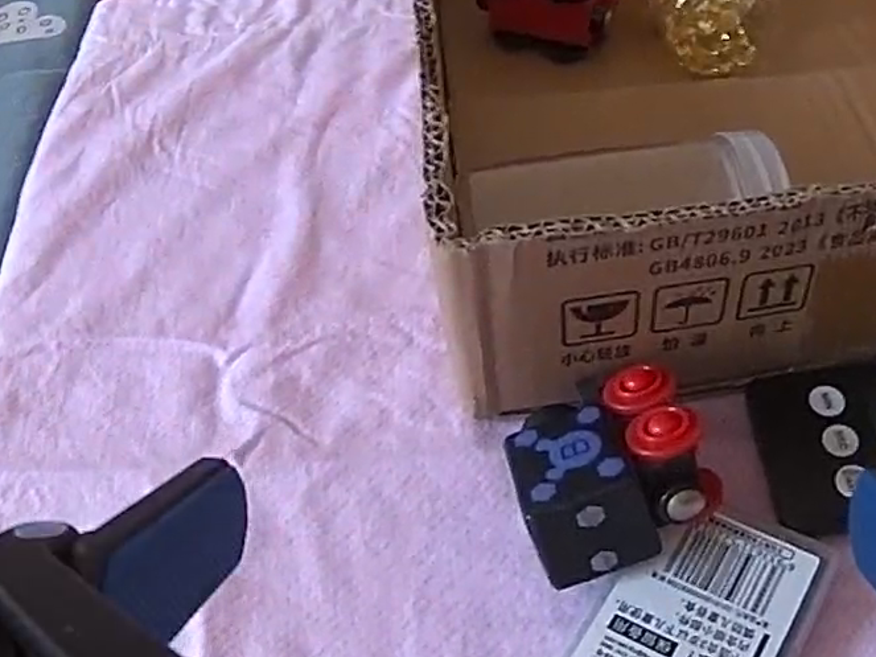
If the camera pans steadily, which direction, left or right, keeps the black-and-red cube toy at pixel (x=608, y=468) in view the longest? right
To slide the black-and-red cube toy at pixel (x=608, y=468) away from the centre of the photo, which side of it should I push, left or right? left
